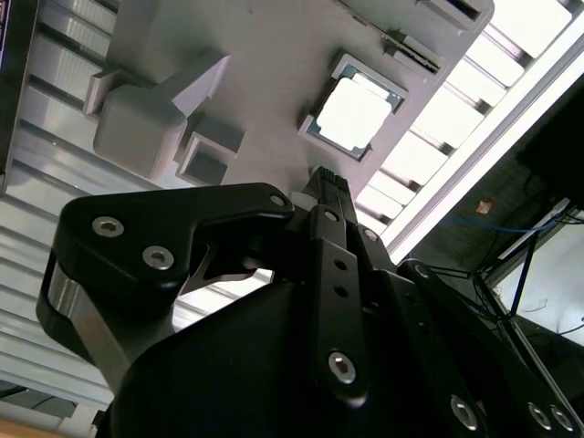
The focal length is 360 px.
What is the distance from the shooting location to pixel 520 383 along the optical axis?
3.42 inches

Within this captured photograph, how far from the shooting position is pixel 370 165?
29.3 cm

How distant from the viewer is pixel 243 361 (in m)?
0.07

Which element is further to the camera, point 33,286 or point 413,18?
point 33,286

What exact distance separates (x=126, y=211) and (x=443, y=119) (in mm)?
261

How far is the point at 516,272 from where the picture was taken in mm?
1239

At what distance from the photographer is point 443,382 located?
0.07 m

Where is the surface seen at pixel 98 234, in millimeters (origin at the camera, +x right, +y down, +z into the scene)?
(-41, 4, 75)

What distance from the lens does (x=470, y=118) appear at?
10.94 inches

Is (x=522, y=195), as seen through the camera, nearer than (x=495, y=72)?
No

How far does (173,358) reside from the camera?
0.198 feet

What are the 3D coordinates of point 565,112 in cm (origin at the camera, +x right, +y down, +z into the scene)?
(83.9, -32.0, 109.2)

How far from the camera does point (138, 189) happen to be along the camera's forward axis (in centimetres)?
31.6

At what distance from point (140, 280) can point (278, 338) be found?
0.098ft

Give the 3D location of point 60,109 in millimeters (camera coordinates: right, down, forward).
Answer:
(-180, -84, 279)

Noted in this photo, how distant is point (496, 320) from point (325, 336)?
48.97 inches

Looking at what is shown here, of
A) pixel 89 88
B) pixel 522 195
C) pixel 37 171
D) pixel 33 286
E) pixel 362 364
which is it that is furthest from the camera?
pixel 522 195

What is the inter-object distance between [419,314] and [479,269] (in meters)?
1.38

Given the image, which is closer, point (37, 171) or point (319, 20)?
point (319, 20)

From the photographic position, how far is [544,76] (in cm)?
26.1

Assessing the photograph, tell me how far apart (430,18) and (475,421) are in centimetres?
24.7

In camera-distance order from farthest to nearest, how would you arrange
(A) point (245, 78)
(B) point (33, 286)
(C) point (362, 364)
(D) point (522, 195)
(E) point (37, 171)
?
(D) point (522, 195) → (B) point (33, 286) → (E) point (37, 171) → (A) point (245, 78) → (C) point (362, 364)

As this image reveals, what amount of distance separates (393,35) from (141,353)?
24.9cm
